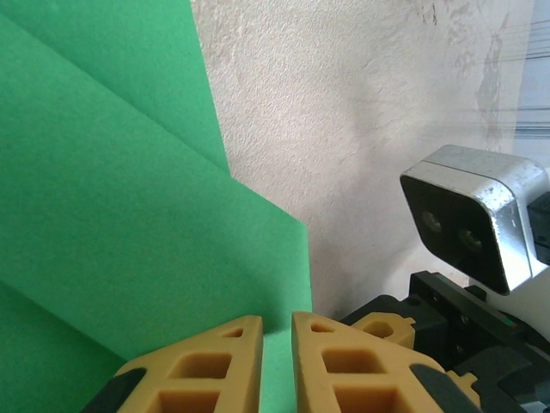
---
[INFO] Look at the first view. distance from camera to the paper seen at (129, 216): 65 millimetres
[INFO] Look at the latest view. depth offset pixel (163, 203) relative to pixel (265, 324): -25 millimetres
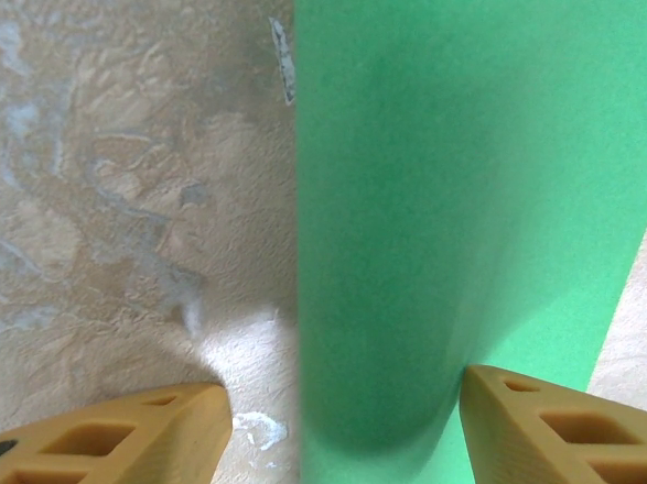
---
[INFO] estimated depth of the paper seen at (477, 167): 78 millimetres
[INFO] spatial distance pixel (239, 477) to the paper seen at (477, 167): 90 millimetres
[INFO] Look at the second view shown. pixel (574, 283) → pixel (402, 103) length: 66 millimetres
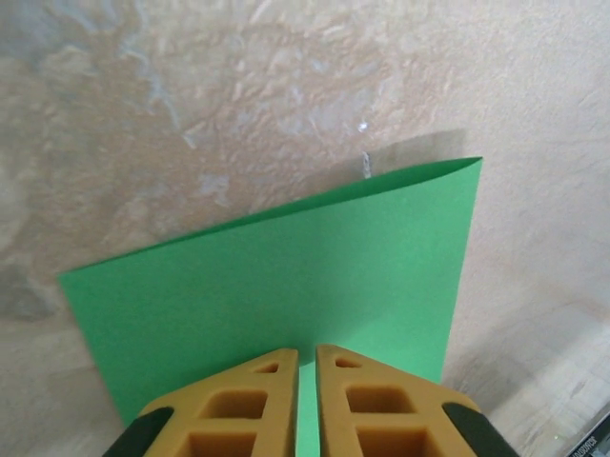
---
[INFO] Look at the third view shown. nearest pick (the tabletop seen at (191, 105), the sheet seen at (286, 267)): the tabletop
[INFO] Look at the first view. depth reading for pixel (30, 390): 62 millimetres
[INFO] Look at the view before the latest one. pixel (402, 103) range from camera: 69 millimetres
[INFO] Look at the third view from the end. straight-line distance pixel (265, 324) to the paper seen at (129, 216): 50 millimetres
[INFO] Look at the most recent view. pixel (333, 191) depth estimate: 84 millimetres
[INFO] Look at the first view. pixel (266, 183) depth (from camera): 110 millimetres
